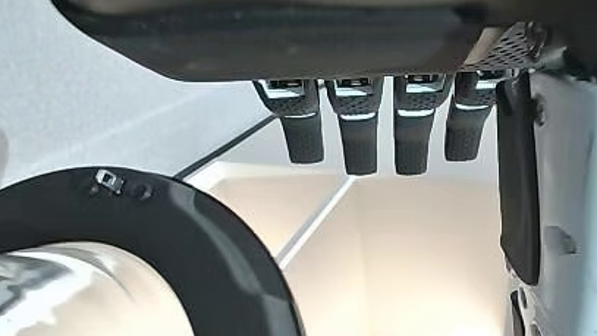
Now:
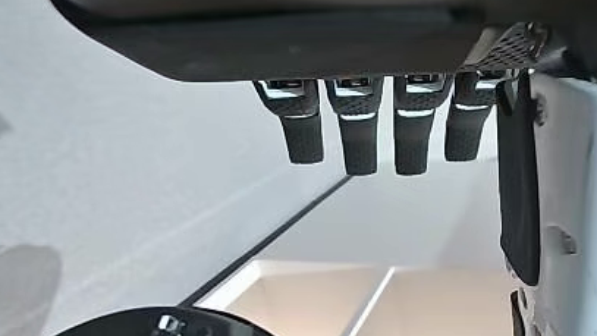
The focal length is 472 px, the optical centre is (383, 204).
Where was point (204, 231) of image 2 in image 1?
[163, 126]
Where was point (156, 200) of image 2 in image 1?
[109, 88]
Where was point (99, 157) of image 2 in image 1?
[44, 34]
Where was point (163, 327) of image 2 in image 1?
[100, 182]
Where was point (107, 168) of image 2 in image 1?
[55, 46]
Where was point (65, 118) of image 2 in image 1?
out of view
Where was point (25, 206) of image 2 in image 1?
out of view
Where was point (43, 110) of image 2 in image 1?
out of view
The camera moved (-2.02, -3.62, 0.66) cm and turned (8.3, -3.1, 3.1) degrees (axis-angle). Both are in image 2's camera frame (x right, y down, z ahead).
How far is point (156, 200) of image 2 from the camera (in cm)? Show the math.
Same point in image 1: (109, 88)
Lens distortion: small
Corrected for the turn = (109, 88) rotated by (-8.3, 3.1, -3.1) degrees = (144, 174)
Disparity in y = 174 − 200 = -26 px
Pixels from centre = 174 − 204 = -30 px
Depth = (focal length × move down − pixels from centre × move ahead) / disparity = (472 × (-3.62) − (-30) × 0.66) / (-26) = (-1708.64 − (-19.8)) / (-26) = -1688.84 / (-26) = 65.0 cm
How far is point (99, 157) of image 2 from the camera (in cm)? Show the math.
Same point in image 1: (44, 34)
Lens distortion: small
Corrected for the turn = (44, 34) rotated by (-8.3, 3.1, -3.1) degrees = (86, 129)
Disparity in y = 129 − 157 = -28 px
Pixels from centre = 129 − 204 = -75 px
Depth = (focal length × move down − pixels from centre × move ahead) / disparity = (472 × (-3.62) − (-75) × 0.66) / (-28) = (-1708.64 − (-49.5)) / (-28) = -1659.14 / (-28) = 59.3 cm
